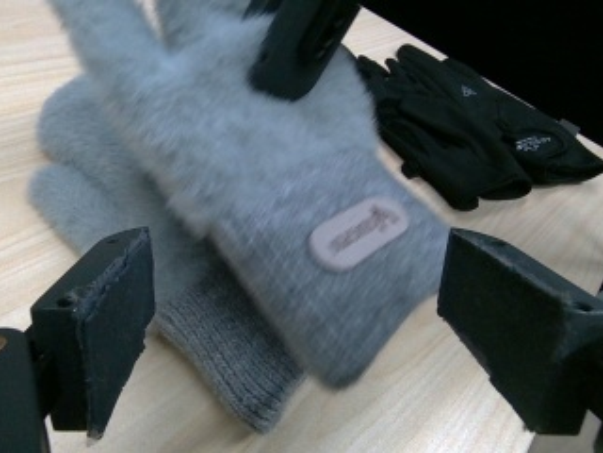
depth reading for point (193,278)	0.166 m
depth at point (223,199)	0.122 m
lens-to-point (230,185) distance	0.124 m
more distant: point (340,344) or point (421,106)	point (421,106)
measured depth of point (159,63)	0.134 m
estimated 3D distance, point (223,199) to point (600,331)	0.092 m
